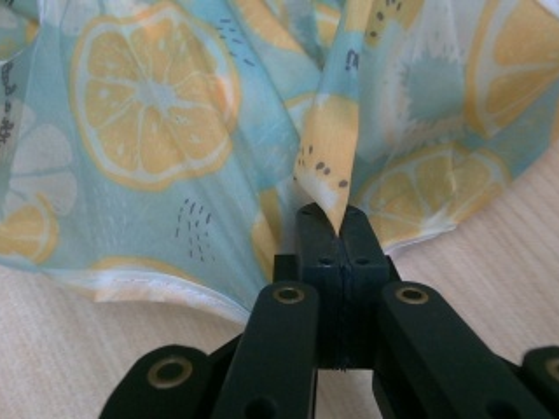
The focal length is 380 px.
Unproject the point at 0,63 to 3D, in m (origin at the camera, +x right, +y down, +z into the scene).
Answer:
(-0.081, -0.042, 0.113)

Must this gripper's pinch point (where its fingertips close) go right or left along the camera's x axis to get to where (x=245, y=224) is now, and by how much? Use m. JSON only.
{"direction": "left", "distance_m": 0.022}

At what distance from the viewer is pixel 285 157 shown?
108 mm

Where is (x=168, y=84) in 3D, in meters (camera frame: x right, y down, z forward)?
(-0.033, -0.037, 0.115)

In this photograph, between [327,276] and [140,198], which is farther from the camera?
[140,198]

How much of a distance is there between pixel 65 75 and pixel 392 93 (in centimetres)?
9.5

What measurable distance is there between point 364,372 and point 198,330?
46 mm

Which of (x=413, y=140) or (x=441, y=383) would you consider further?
(x=413, y=140)

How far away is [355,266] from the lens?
0.08 meters

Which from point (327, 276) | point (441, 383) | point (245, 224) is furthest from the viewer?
point (245, 224)

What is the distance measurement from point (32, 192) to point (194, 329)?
0.194 feet

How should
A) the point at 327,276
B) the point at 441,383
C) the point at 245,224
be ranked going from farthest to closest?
the point at 245,224, the point at 327,276, the point at 441,383

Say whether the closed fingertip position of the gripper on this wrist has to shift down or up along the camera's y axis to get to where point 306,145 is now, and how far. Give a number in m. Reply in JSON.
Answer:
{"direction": "up", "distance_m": 0.023}

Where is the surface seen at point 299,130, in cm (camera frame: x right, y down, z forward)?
(0.6, -2.3, 11.1)

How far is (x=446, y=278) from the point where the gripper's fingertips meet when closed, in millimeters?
41

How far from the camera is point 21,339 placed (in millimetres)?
113

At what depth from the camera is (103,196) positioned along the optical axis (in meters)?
0.10

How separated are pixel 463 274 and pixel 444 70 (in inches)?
2.39

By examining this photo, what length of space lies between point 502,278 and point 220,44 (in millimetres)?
113

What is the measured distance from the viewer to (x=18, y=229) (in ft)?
0.33

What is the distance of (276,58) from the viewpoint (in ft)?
0.39

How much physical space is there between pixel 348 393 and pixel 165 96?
0.325 ft

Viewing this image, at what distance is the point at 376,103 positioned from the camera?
9.7 centimetres

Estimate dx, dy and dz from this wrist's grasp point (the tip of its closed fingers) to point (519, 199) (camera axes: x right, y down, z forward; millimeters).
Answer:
(65, -10, 7)

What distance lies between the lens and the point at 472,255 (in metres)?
0.12

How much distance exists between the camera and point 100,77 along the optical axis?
0.379 feet

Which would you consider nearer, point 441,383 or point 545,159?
point 441,383
